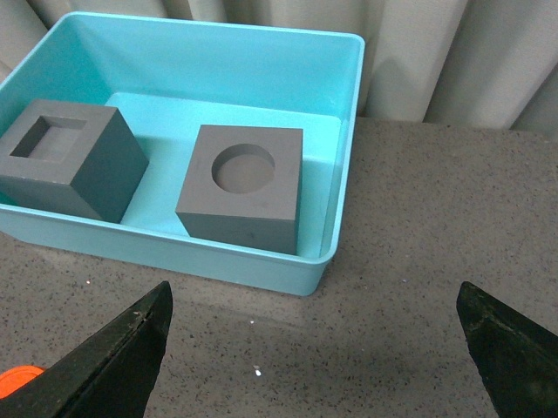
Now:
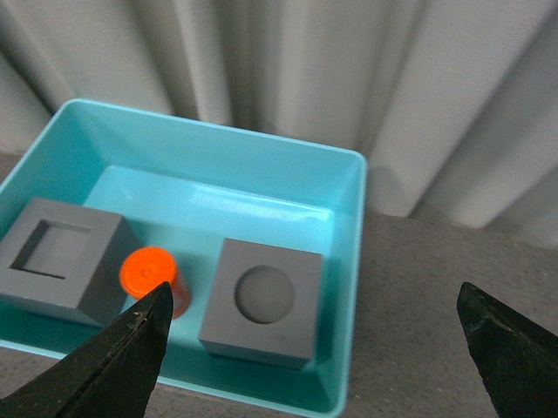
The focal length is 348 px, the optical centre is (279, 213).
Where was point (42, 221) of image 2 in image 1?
[41, 117]
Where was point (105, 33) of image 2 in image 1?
out of view
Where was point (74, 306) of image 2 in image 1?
[67, 183]
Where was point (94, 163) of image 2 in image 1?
[99, 86]
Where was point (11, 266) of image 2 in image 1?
[11, 154]
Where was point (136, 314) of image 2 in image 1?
on the gripper
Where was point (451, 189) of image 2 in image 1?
[467, 85]
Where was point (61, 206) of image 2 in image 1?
[59, 105]
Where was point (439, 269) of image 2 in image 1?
[457, 167]
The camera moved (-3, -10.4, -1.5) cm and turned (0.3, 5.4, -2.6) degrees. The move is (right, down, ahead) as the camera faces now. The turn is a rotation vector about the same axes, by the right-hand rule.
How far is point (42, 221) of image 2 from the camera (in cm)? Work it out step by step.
Match in image 1: (41, 117)
Lens distortion: small
With the camera's turn undone = (41, 117) rotated by (-0.3, -5.4, 2.6) degrees = (-5, 100)
Disparity in y = 100 - 221 = -121 px
Pixels from centre = 100 - 213 = -113 px
Depth = (focal length * move down - pixels from centre * move ahead) / disparity = (348 * (-10.4) - (-113) * (-1.5)) / (-121) = (-3619.2 - 169.5) / (-121) = -3788.7 / (-121) = 31.3 cm
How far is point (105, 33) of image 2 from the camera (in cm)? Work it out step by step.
Match in image 1: out of view, so can't triangulate
Estimated depth ≈ 28.8 cm
